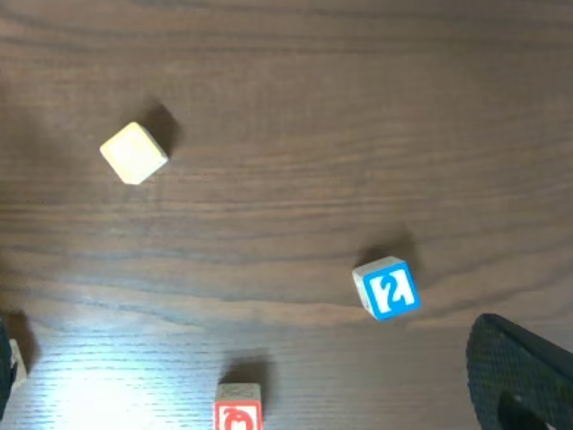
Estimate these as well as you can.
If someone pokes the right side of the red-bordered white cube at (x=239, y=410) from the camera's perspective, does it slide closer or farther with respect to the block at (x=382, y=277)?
farther

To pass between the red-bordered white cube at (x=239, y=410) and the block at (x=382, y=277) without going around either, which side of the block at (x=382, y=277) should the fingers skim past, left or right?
left

